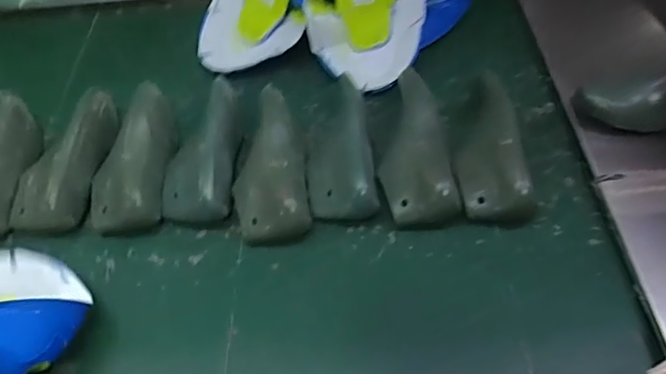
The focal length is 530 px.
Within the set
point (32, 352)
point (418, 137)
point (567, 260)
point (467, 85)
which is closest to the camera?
point (32, 352)

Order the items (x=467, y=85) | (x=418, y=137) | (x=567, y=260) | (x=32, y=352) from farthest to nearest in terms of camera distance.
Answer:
(x=467, y=85) > (x=418, y=137) > (x=567, y=260) > (x=32, y=352)

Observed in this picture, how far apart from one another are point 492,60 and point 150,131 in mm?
514

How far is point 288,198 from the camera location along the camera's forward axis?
0.632m

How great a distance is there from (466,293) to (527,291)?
0.067 metres

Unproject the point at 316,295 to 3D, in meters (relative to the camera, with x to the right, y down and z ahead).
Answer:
(-0.019, 0.125, 0.612)

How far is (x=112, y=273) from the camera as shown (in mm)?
637

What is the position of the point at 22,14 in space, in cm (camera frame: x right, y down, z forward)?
(-58.0, -32.3, 98.7)

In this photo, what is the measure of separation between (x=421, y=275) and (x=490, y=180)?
13.9cm

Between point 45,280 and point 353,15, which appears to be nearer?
point 45,280

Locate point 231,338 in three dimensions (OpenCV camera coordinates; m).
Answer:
(-0.111, 0.166, 0.576)

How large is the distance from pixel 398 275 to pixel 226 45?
1.525ft

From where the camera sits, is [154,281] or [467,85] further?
[467,85]

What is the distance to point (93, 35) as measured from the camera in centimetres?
91.7

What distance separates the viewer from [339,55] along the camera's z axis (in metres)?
0.803

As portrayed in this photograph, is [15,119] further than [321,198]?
Yes

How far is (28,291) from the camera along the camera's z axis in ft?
1.948

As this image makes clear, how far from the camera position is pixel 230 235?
0.661m

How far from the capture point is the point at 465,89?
782 millimetres

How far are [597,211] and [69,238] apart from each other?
2.112 ft

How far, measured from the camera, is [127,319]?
59.5 cm

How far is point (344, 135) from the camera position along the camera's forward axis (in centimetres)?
66.8

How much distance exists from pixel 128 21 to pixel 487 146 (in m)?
0.680
